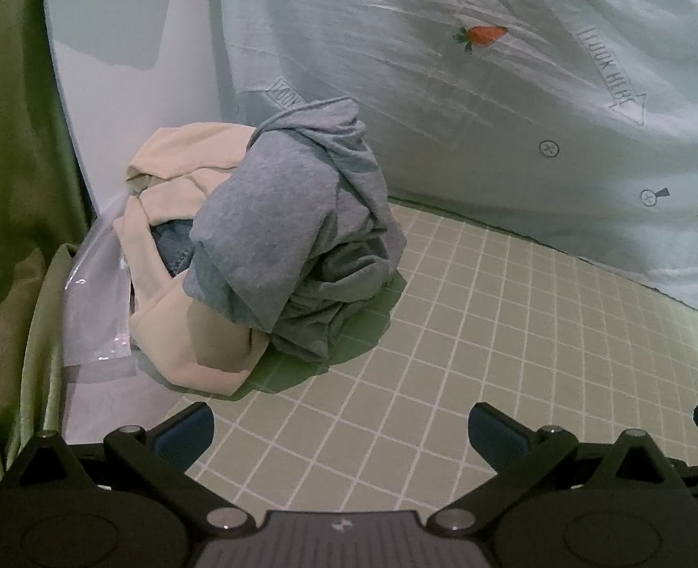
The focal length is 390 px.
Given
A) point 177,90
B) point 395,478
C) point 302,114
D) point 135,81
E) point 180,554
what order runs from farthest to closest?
point 177,90
point 135,81
point 302,114
point 395,478
point 180,554

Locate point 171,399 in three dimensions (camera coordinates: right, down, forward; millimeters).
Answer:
(-163, 104, 317)

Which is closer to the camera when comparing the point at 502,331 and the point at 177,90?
the point at 502,331

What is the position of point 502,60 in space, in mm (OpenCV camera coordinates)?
(193, -286, 405)

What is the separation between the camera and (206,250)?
277 mm

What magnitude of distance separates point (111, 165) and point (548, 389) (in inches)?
23.91

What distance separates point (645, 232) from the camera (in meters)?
0.461

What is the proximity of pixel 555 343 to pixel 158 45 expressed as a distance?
674mm

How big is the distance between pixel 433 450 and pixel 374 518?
26.0cm

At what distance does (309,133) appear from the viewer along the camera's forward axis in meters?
0.314

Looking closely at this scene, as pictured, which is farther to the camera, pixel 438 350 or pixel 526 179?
pixel 526 179

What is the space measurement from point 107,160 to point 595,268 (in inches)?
28.92

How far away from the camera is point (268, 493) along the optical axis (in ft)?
0.841

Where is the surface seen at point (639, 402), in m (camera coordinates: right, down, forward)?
(0.319, 0.121, 0.321)

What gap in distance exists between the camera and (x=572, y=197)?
48.6 centimetres

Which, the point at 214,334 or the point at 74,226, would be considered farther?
the point at 74,226

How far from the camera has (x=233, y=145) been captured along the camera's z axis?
44.3 cm

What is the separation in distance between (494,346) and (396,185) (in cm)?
32.5

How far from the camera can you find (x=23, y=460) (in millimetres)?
60

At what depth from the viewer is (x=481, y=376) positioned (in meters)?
0.352

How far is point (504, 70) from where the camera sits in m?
0.412

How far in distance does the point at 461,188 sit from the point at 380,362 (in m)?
0.328

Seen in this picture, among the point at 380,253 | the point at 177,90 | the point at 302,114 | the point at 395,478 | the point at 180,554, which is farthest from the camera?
the point at 177,90
